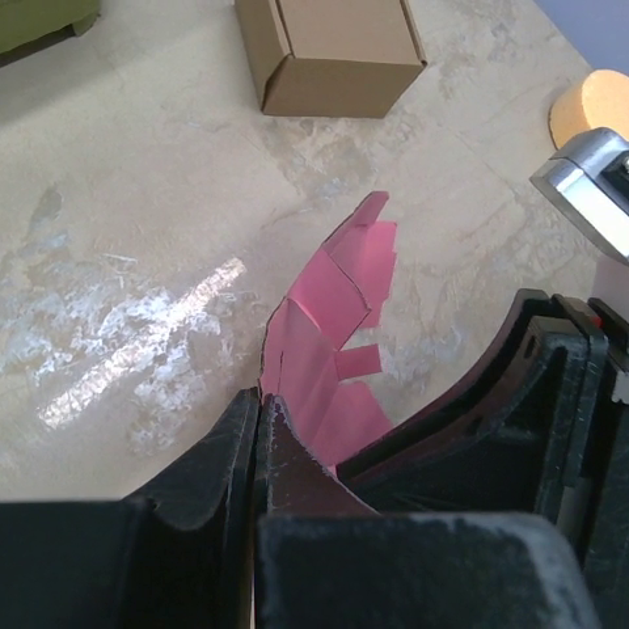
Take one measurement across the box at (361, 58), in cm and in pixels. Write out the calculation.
Actual size ≈ 12.9 cm
Edges: (248, 58), (425, 58)
Size in pixels = 425 - 248 = 177 px
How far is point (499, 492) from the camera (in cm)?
17.6
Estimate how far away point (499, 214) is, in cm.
43.7
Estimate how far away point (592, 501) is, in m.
0.159
